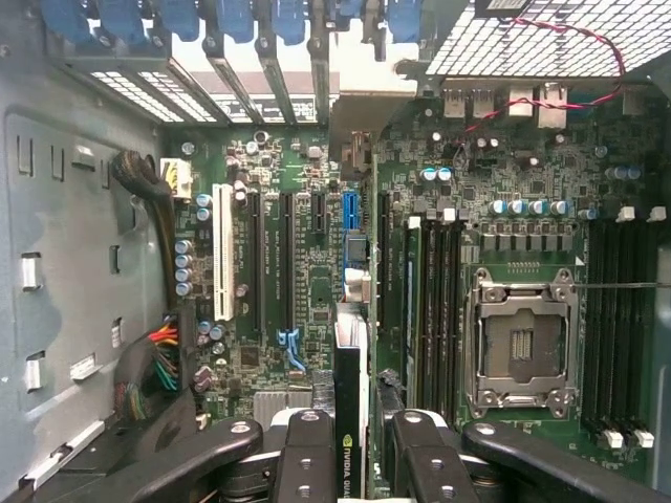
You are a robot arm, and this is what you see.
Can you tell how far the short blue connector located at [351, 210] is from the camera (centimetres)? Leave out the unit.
26.4

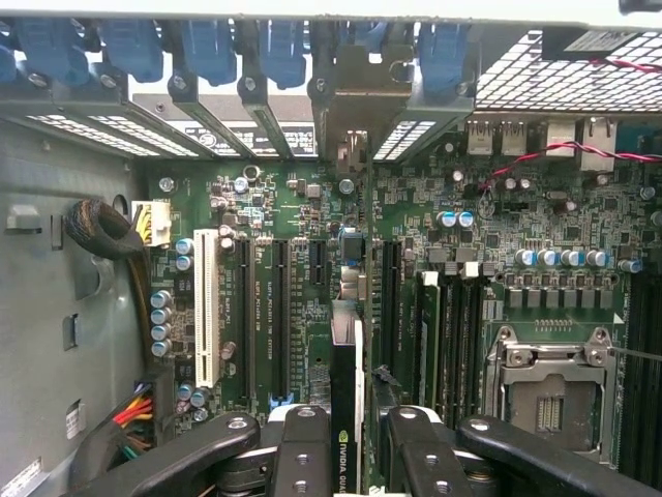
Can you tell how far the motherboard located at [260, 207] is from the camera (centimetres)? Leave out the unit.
22.8

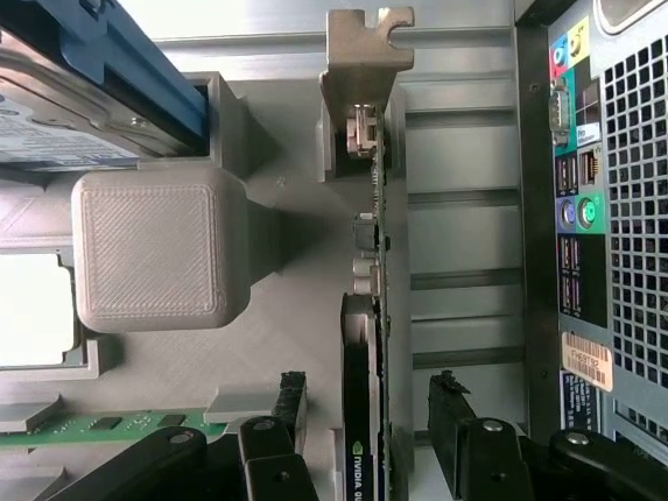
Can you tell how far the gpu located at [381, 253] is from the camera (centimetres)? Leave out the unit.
14.1

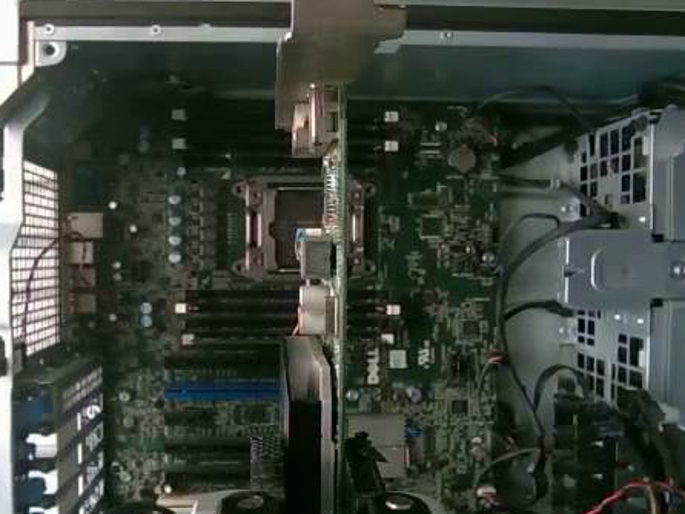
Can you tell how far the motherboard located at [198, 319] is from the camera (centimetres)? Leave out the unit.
42.2

